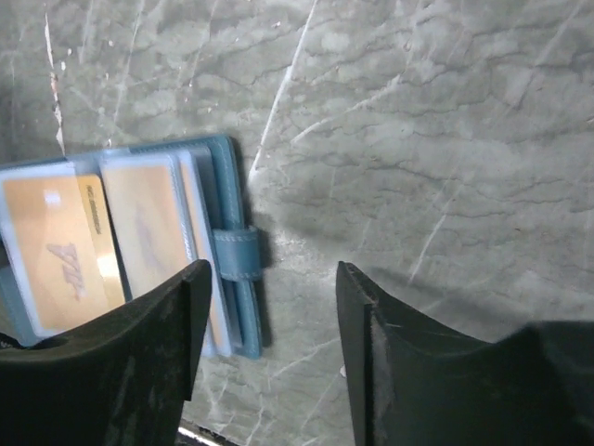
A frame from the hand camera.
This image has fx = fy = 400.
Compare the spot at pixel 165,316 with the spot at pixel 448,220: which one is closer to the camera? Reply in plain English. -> The spot at pixel 165,316, I think.
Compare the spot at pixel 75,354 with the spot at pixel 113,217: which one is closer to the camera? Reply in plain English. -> The spot at pixel 75,354, I think.
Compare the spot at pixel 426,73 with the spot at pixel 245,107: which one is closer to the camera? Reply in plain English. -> The spot at pixel 426,73, I think.
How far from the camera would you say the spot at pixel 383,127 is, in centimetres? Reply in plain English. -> 14.4 centimetres.
